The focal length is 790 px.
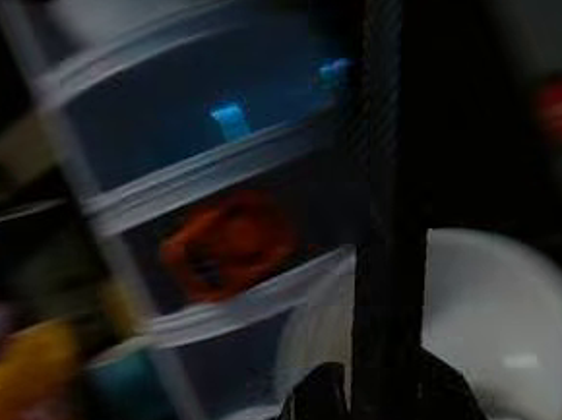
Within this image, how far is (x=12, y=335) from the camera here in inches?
28.67

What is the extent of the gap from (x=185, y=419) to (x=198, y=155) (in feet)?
0.663

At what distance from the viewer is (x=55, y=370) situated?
27.49 inches

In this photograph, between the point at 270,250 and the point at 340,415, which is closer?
the point at 340,415

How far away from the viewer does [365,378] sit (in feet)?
0.272

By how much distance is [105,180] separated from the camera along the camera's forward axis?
581mm

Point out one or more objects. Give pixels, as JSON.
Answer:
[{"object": "thin black cable", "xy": [386, 159]}]

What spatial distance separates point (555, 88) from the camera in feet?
1.285

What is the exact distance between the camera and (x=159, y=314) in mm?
588

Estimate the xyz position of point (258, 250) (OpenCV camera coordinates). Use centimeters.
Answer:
(-1.8, 2.9, 56.1)

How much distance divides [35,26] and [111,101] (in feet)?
0.266

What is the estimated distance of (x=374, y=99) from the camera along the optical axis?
0.081 m

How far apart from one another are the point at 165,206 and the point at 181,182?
0.068ft

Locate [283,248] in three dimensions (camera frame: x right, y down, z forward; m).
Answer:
(0.000, 0.028, 0.564)

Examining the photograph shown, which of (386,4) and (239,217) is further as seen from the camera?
(239,217)

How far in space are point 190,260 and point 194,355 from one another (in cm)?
7.2

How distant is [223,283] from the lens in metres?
0.565
